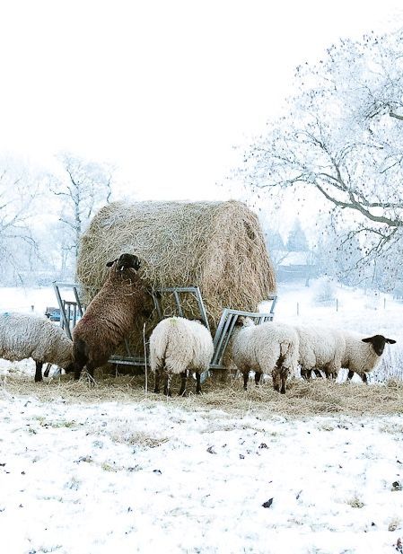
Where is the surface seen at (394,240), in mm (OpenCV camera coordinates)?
(5110, -974, 15000)

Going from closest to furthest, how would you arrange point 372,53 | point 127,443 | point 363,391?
1. point 127,443
2. point 363,391
3. point 372,53

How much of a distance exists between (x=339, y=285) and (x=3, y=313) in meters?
36.8

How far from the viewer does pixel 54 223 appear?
45.2m

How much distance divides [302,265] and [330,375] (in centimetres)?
3984

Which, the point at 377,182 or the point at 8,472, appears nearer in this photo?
the point at 8,472

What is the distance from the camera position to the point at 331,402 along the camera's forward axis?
8.29 m

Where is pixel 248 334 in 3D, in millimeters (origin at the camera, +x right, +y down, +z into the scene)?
(819, 1008, 9945)

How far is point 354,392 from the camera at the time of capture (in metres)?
9.45

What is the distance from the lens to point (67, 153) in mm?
32594

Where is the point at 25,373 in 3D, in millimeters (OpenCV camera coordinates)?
(-3673, 2005, 11828)

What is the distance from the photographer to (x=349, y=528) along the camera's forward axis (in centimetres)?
367

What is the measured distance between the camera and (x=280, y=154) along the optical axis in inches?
628

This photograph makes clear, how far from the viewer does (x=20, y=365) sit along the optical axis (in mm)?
13141

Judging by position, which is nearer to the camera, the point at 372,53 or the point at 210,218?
the point at 210,218

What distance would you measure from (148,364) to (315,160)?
817 centimetres

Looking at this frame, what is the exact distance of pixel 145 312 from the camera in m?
10.6

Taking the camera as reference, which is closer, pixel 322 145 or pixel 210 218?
pixel 210 218

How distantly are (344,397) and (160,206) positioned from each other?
5.11 m

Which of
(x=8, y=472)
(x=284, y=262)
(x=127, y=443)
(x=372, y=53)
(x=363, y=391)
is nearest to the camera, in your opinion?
(x=8, y=472)

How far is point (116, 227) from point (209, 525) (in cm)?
837

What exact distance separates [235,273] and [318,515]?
7.33 m

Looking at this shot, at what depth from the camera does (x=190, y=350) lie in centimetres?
886
